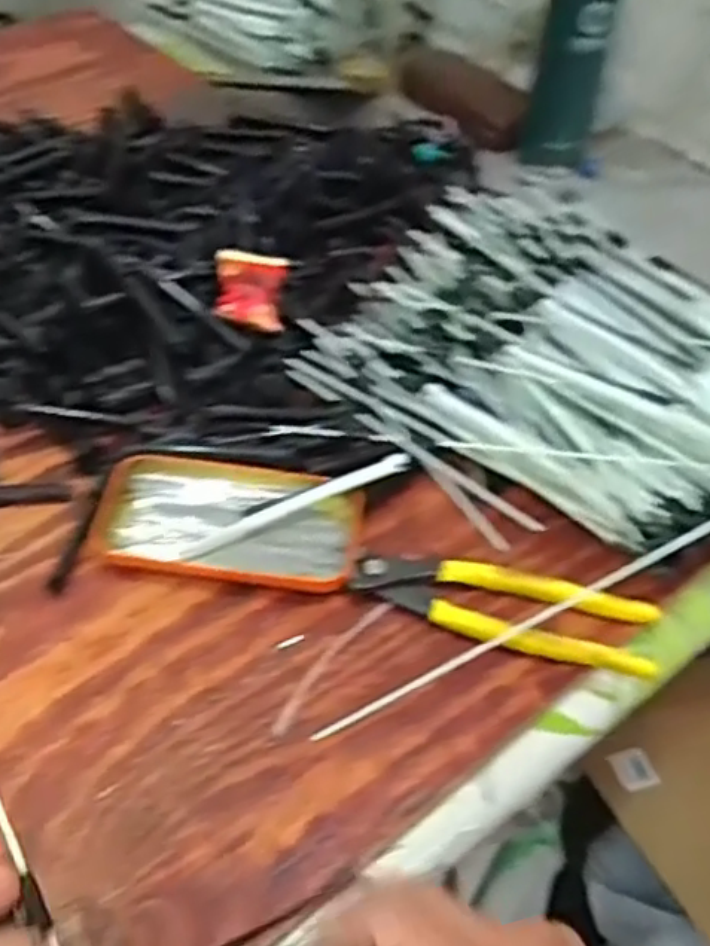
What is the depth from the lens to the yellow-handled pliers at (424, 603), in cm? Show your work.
Edge pixels: (349, 589), (653, 662)
True span parallel to the image plane ~ 16.8 cm
Apparent span = sqrt((653 - 349)**2 + (662 - 589)**2) = 313 px
Focal length ~ 880 px
Distance from the camera = focal length * true span / apparent span = 880 * 16.8 / 313 = 47.2 cm
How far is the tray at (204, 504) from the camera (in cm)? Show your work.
Edge pixels: (100, 503), (358, 540)
True span parallel to the image plane ~ 14.9 cm
Apparent span = sqrt((358 - 100)**2 + (540 - 503)**2) = 261 px
Distance from the camera = focal length * true span / apparent span = 880 * 14.9 / 261 = 50.2 cm
